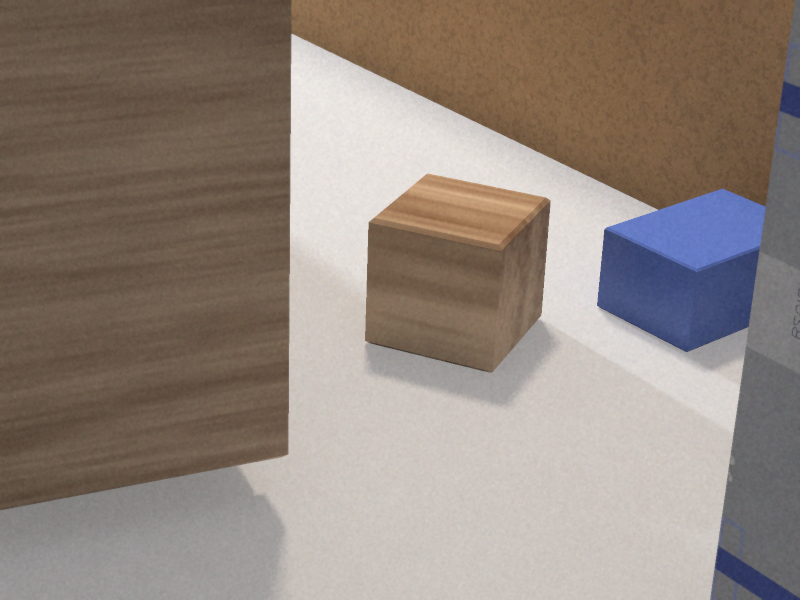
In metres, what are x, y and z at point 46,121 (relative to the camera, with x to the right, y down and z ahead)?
(-0.056, -0.028, 0.273)

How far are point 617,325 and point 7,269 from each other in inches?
6.45

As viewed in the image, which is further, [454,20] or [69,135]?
[454,20]

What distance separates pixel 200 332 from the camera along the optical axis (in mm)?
301

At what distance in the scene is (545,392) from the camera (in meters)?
0.368

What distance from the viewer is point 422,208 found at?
14.84 inches

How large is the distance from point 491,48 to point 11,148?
0.249m

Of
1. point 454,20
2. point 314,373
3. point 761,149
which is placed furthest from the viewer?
point 454,20

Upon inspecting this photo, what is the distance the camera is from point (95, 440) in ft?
0.990

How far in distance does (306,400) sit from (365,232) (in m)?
0.088

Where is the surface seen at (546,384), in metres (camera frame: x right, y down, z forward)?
(0.032, 0.018, 0.371)

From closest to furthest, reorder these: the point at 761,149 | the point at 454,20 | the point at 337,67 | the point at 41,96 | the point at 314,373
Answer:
1. the point at 41,96
2. the point at 314,373
3. the point at 761,149
4. the point at 454,20
5. the point at 337,67

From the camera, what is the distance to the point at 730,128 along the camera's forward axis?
0.431m

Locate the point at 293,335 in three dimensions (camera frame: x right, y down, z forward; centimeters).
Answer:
(-2.4, 0.8, 38.8)

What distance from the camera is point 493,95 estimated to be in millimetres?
504

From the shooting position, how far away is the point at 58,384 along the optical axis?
294 millimetres

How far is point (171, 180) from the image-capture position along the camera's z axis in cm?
28.6

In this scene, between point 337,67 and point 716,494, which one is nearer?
point 716,494

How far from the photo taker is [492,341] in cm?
37.0

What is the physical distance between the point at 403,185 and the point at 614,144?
0.058 metres

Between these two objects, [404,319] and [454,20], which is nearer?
[404,319]

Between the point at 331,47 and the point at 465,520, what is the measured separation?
0.277 metres

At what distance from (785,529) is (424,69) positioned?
0.951 ft
